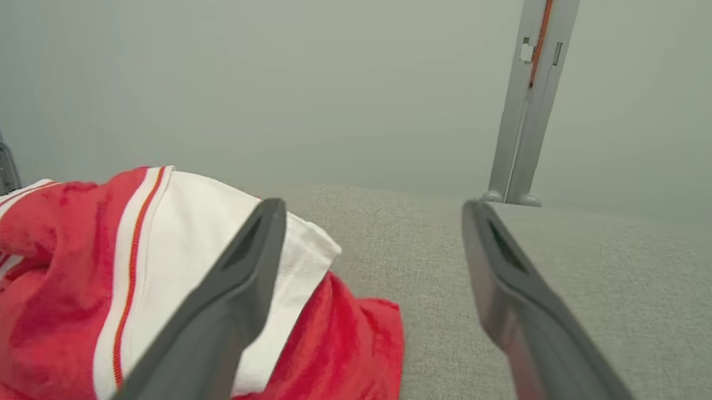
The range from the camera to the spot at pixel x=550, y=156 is 0.73 m.
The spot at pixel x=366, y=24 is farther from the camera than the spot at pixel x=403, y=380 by 0.43 m.
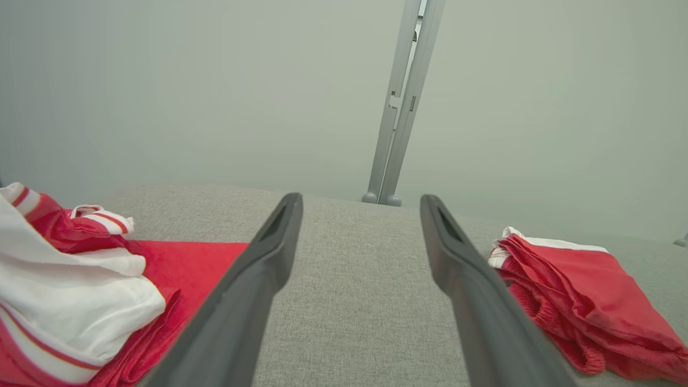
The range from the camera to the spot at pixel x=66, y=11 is 0.58 m.
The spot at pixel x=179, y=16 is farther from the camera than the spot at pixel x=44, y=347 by 0.43 m.
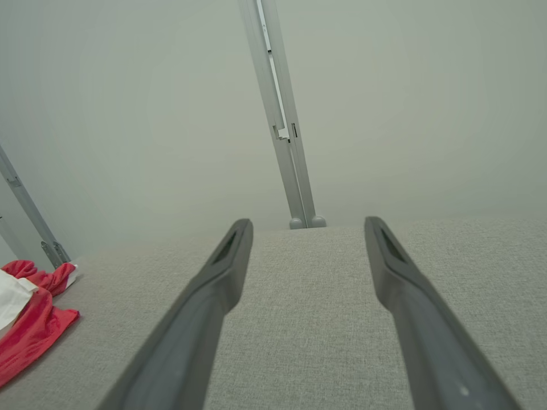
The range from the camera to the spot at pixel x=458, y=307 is 0.25 m.
